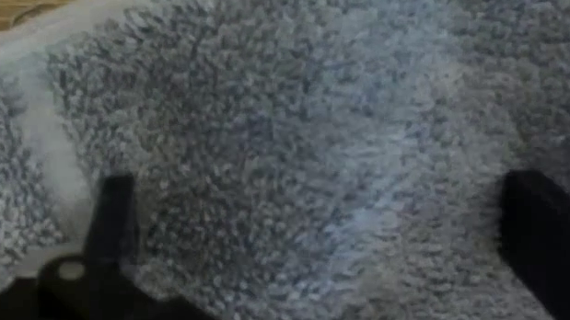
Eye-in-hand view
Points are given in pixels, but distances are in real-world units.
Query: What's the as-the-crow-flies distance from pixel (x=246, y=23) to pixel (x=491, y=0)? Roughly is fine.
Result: 2 in
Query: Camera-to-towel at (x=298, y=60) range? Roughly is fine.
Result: 6 in
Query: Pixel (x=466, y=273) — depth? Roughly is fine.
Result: 7 in
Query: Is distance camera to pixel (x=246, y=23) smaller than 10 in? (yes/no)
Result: Yes
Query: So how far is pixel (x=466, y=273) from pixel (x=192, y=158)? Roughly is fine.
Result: 3 in
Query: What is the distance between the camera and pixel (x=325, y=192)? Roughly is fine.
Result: 7 in
